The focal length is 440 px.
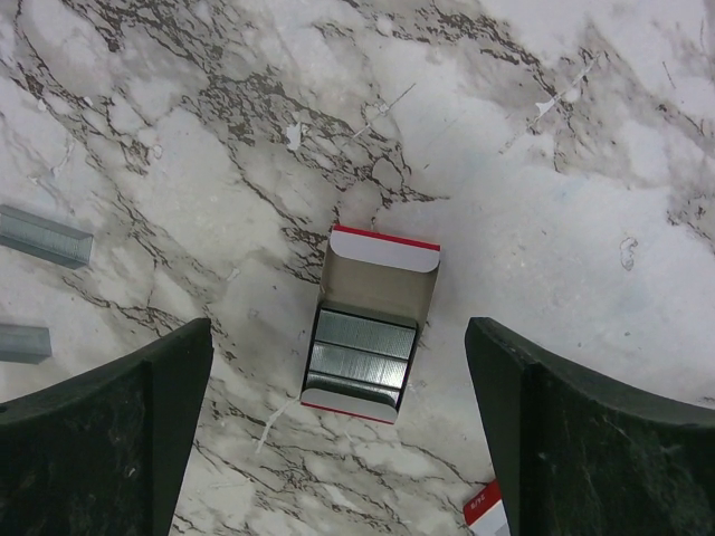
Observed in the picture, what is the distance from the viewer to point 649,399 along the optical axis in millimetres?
78

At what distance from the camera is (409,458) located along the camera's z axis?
188 millimetres

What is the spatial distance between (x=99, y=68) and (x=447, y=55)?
119 millimetres

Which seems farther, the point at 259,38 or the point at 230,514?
the point at 230,514

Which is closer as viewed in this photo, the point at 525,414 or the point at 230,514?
the point at 525,414

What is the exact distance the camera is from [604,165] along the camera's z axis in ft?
0.497

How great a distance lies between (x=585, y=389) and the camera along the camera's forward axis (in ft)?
0.272

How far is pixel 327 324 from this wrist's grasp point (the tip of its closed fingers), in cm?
1.6

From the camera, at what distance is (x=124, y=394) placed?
9.0 centimetres

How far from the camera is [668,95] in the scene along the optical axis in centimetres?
14.4

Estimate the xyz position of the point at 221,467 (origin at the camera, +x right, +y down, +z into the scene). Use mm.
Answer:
(-61, 88, 194)

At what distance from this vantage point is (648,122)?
0.481 ft

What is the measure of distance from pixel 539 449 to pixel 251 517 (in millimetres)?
160

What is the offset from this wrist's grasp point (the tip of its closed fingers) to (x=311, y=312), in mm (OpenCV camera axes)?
(-12, -2, 23)

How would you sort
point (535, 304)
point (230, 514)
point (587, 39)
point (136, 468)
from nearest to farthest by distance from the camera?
point (136, 468) < point (587, 39) < point (535, 304) < point (230, 514)

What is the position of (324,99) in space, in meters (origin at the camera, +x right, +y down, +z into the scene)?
(-0.012, -0.058, 0.150)

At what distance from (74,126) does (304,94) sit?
85 mm

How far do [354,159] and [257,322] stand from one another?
7.4 centimetres

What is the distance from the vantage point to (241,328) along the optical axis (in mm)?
175

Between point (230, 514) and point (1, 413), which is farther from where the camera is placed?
point (230, 514)

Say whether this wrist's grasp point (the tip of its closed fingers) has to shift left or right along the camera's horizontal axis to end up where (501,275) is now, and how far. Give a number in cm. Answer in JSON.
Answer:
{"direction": "right", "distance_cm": 6.0}

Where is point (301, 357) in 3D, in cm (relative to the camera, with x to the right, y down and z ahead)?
(-2.4, 3.5, 17.7)

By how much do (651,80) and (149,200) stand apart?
0.589ft

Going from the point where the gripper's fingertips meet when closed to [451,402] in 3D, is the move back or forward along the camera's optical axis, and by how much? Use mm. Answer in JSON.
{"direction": "forward", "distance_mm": 30}

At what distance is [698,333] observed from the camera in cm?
16.6

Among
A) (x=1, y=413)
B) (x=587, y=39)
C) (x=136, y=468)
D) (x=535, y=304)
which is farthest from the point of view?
(x=535, y=304)

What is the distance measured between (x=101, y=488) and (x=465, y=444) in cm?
14.3
